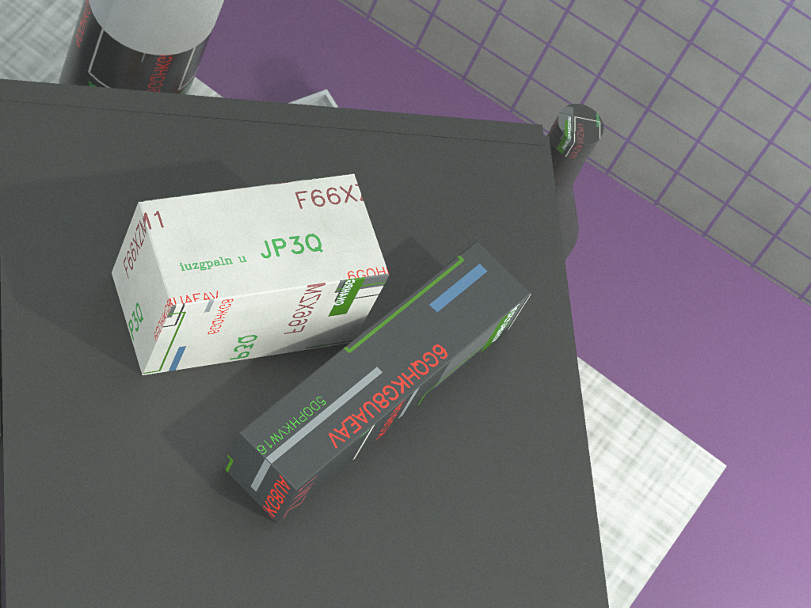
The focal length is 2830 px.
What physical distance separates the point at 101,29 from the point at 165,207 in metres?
0.43

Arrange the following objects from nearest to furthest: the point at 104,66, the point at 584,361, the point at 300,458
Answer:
1. the point at 300,458
2. the point at 104,66
3. the point at 584,361

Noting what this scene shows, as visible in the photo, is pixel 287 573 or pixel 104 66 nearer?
pixel 287 573

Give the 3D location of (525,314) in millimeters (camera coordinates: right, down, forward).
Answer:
(67, 6, 1588)

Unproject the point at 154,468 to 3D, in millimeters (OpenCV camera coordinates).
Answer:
(-131, 86, 1476)

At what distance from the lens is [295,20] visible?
211.7 centimetres

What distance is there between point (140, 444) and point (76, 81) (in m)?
0.52

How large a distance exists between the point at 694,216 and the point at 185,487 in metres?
0.95

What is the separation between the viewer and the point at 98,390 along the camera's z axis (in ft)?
4.89

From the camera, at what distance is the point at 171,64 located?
1888 millimetres

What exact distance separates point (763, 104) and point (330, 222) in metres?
0.79

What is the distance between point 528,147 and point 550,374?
0.15 m

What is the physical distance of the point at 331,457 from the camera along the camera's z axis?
57.49 inches

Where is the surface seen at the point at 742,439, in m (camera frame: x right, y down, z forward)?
(0.243, 0.098, 2.043)

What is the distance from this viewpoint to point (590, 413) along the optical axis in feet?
6.61

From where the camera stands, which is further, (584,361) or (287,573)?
(584,361)

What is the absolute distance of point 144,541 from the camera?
145.4cm

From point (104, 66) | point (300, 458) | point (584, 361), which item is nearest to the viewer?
point (300, 458)

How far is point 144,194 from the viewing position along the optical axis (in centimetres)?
155.7

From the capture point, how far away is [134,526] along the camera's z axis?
145.7 cm

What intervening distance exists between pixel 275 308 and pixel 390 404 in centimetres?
7.9

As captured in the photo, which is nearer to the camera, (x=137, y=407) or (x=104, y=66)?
(x=137, y=407)

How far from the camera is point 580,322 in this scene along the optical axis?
2054 millimetres
